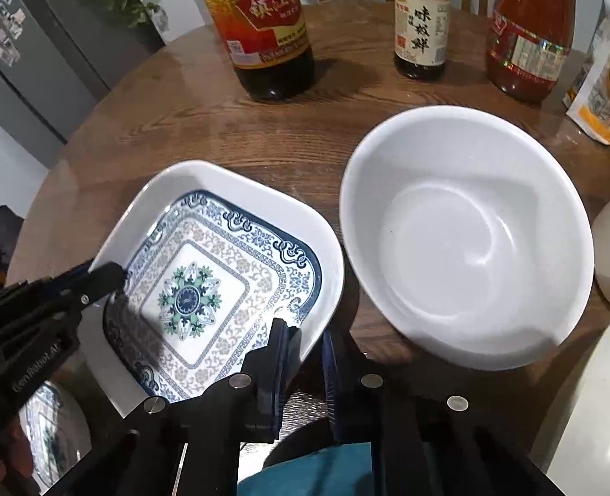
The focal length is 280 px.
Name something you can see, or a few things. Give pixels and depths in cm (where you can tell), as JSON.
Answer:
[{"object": "big white bowl", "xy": [465, 239], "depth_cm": 13.2}, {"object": "teal bowl", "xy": [305, 486]}, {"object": "grey fridge", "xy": [8, 47]}]

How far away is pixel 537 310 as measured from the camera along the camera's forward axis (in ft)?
0.289

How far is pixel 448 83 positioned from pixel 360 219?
0.182 meters

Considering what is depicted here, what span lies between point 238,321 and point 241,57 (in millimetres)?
175

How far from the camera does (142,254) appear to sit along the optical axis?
0.544 ft

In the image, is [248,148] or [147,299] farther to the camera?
[248,148]

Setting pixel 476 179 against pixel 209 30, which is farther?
pixel 209 30

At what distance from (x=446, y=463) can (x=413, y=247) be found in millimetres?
104

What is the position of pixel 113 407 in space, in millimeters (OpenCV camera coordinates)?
(-127, 104, 132)

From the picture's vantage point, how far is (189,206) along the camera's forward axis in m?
0.171

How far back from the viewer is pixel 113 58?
705 mm

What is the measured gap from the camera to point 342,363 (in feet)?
0.278

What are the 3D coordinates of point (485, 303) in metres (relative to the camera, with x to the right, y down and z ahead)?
(0.089, 0.027, 0.117)

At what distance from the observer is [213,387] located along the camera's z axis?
0.236ft

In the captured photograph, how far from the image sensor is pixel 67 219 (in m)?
0.212

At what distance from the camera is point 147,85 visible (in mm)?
281

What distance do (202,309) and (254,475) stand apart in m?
0.091

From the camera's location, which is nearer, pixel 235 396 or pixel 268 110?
pixel 235 396
